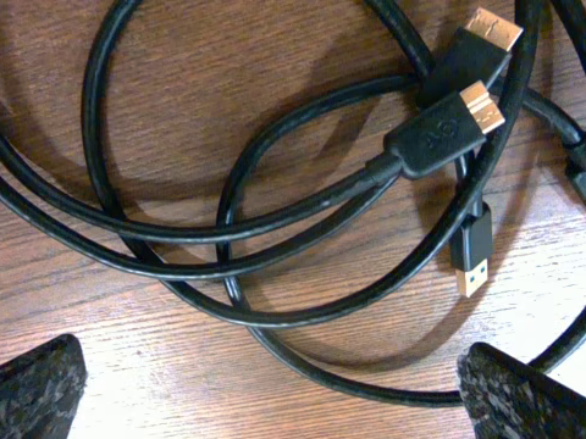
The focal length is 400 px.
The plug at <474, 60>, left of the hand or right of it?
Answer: right
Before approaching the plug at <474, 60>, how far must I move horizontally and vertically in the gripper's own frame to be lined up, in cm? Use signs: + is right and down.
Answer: [4.9, -6.5]
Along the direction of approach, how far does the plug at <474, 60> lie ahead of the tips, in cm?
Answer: 3.6
